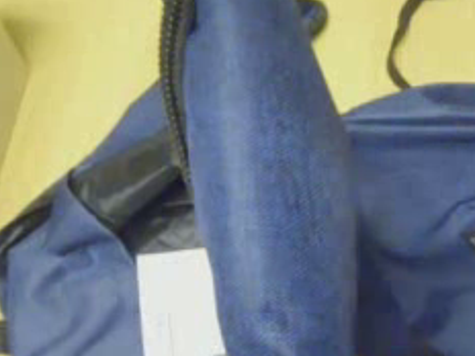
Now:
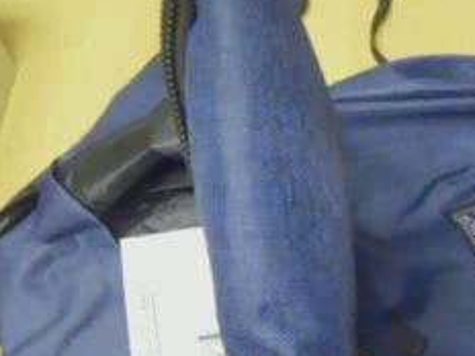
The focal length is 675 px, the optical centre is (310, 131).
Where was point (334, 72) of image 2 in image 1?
[350, 90]
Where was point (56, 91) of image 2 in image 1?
[69, 95]
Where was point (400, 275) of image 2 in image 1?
[420, 294]
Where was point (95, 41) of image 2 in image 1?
[111, 47]
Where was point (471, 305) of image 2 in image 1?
out of view
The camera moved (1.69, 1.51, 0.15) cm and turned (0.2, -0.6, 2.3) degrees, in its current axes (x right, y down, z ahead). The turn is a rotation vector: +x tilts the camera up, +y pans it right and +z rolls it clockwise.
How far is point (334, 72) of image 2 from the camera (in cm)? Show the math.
Match in image 1: (350, 90)
Lens distortion: too large to triangulate
Estimated depth ≈ 48.7 cm
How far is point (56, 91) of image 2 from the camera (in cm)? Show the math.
Match in image 1: (69, 95)
Lens distortion: too large to triangulate
Estimated depth ≈ 51.3 cm
